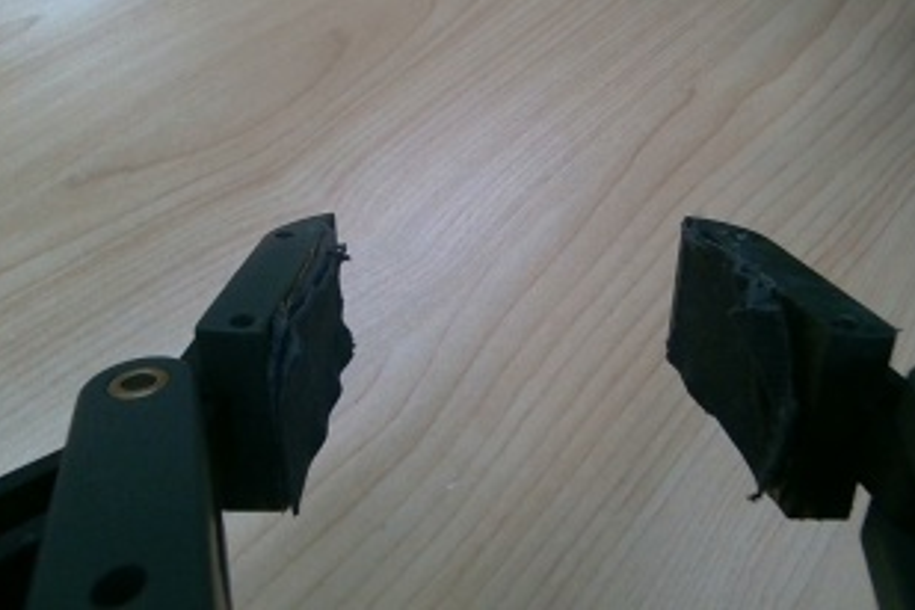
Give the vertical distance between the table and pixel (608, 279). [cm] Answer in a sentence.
Its height is 0.0 cm.
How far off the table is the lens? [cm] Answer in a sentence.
The camera is at 16.9 cm.
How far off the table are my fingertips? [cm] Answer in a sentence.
I'd estimate 7.1 cm.
